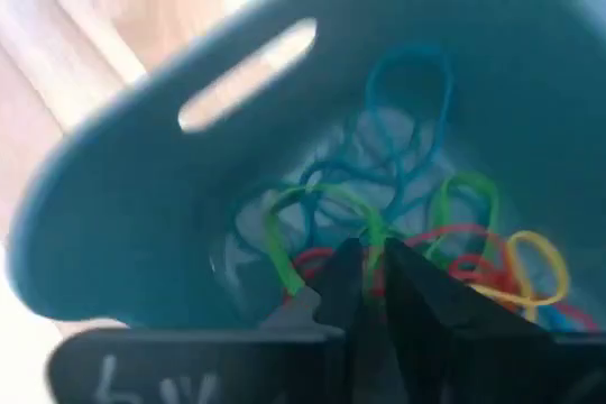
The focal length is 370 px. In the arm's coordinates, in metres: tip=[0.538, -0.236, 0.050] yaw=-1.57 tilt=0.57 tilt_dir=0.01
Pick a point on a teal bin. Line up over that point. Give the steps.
Teal bin: at (570, 113)
Spot straight below the gripper: (358, 266)
Gap right in the image ~ 0.061 m
Gap up in the image ~ 0.043 m
Image right, in the arm's axes = (cos(yaw), sin(yaw)) = (cos(-1.57), sin(-1.57)) = (0.001, -1.000)
Image up, in the arm's axes = (-sin(yaw), cos(yaw)) = (1.000, 0.001)
Move = gap right * image right + gap up * image up = 0.061 * (0.001, -1.000) + 0.043 * (1.000, 0.001) = (0.043, -0.061) m
New position = tip + move = (0.538, -0.236) + (0.043, -0.061) = (0.581, -0.297) m
Length of the move = sqrt(0.043**2 + (-0.061)**2) = 0.075 m
Already lined up (within 0.02 m)? 0.075 >= 0.02, so no
